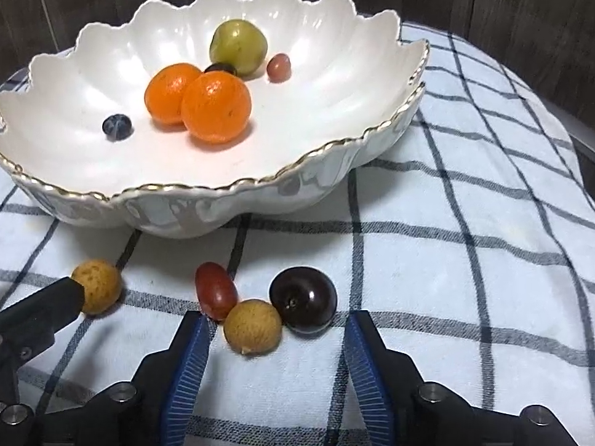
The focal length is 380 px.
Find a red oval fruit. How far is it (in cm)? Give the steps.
Location: (217, 298)
Endpoints: (196, 296), (234, 285)
Span in pixels = √((234 − 196)² + (296 − 285)²) = 40 px
Actual span ≈ 1.8 cm
Distance = focal length × actual span / span in pixels = 380 × 1.8 / 40 = 17.1 cm
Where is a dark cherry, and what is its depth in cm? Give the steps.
Location: (303, 294)
Endpoints: (286, 269), (324, 327)
Span in pixels = √((324 − 286)² + (327 − 269)²) = 69 px
Actual span ≈ 2.8 cm
Distance = focal length × actual span / span in pixels = 380 × 2.8 / 69 = 15.4 cm
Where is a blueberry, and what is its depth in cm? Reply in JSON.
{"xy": [118, 128], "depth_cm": 24.6}
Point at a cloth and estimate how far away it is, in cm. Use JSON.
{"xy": [477, 250], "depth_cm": 17.5}
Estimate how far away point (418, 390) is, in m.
0.072
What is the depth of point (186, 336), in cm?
10.5
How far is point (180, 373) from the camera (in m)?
0.088
